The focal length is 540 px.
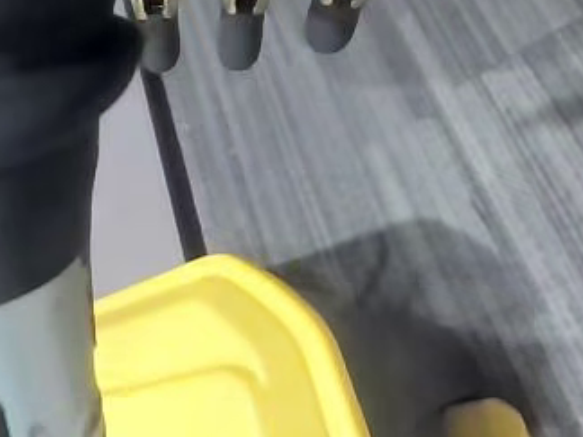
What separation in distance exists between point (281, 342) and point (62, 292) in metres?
0.245

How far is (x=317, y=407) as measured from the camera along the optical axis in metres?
0.284

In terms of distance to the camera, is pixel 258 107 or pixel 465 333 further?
pixel 258 107

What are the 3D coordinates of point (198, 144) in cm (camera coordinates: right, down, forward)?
(-15.7, -12.6, 91.1)

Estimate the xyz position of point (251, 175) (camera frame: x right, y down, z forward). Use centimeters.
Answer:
(-6.3, -6.8, 84.4)

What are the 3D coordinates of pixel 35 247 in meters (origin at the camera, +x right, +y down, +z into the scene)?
(-0.027, 0.003, 0.054)

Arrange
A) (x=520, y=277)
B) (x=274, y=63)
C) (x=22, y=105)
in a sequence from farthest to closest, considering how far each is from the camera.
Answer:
(x=274, y=63) → (x=520, y=277) → (x=22, y=105)

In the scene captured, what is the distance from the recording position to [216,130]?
2.927 feet

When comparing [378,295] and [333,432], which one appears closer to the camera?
[333,432]

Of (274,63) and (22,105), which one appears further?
(274,63)

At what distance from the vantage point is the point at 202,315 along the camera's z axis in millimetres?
325

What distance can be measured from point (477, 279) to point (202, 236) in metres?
0.406

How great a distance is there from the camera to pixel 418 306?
0.690 m

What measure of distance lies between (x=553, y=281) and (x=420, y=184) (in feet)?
0.550

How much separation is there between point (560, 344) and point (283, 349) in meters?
0.415

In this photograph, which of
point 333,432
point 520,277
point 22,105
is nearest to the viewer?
point 22,105

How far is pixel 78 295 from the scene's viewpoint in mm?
63

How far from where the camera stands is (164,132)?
3.080 ft

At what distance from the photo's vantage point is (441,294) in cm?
67.8

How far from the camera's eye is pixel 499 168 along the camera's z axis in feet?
2.181

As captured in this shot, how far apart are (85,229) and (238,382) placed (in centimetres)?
25.3

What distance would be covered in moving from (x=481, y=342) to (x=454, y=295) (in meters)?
0.053

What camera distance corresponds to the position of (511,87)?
2.201 ft
